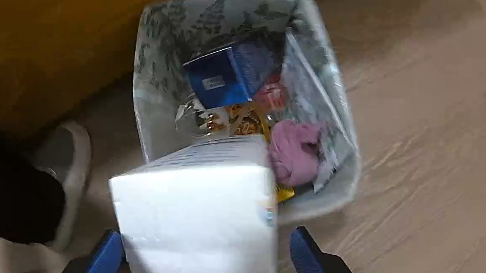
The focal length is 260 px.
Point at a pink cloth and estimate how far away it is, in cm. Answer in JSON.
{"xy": [293, 144], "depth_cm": 28.5}
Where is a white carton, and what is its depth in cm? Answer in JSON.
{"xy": [195, 212], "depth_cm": 10.3}
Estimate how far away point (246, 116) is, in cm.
34.8
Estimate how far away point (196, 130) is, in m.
0.354
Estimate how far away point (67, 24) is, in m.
0.249
